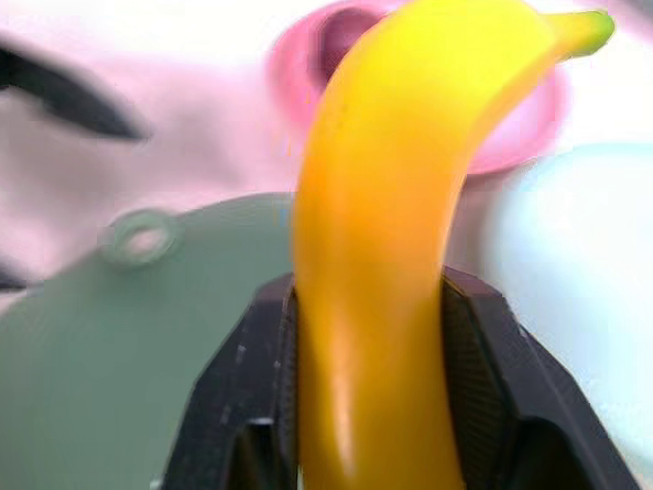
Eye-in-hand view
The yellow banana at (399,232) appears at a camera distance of 7.8 cm.
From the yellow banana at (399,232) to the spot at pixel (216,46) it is 30.4 cm.
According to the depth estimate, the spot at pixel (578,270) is 22.6 cm from the camera.
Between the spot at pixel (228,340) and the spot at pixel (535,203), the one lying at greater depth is the spot at pixel (535,203).
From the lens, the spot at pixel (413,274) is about 7.8 cm away.
